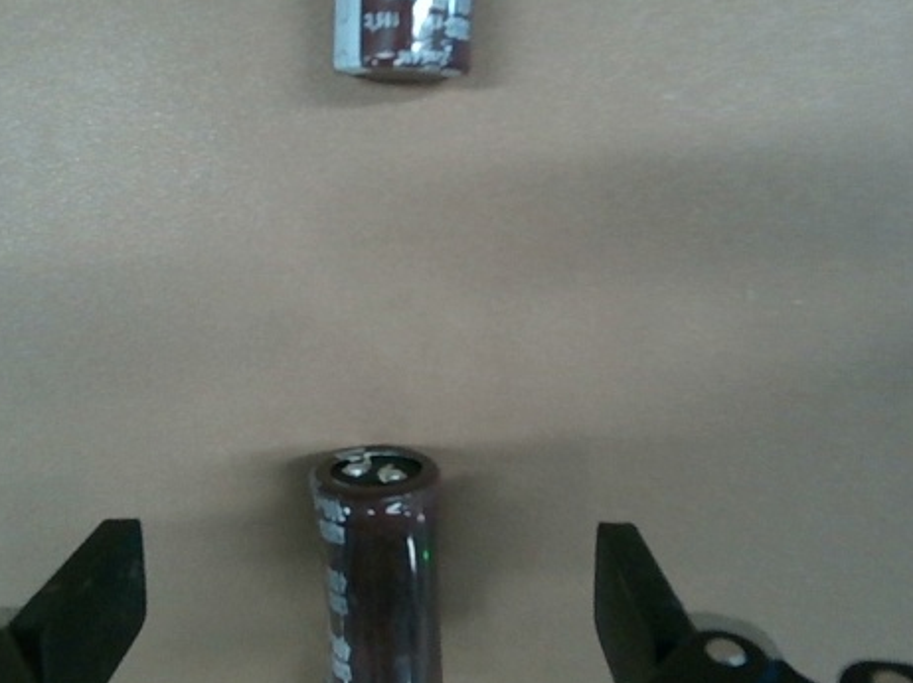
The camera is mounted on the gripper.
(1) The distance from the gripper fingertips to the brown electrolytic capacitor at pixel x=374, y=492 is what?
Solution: Around 15 mm
